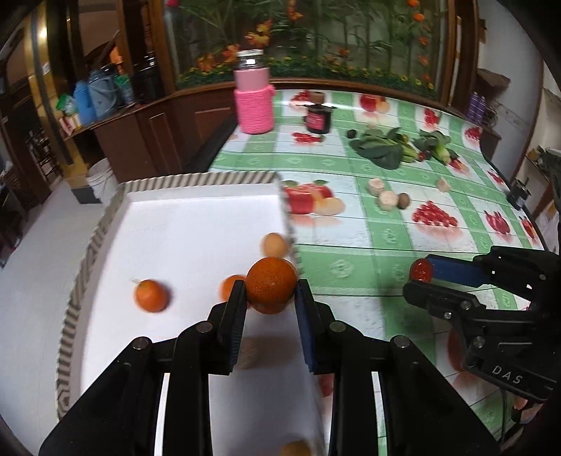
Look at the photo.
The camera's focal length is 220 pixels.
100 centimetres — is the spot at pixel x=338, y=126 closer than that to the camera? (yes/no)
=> yes
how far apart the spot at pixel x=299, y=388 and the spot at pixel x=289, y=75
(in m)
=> Measured point to point, the spot at pixel x=299, y=388 and the spot at pixel x=289, y=75 are 1.341 metres apart.
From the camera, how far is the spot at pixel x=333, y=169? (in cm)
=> In camera coordinates, the spot at pixel x=333, y=169 has a depth of 33.2 centimetres.
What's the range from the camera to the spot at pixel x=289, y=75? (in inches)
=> The distance from the camera to the spot at pixel x=289, y=75 is 39.9 inches.
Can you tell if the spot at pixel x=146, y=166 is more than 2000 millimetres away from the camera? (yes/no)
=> no
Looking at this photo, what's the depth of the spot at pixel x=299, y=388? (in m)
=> In camera coordinates, the spot at pixel x=299, y=388 has a depth of 0.136 metres.
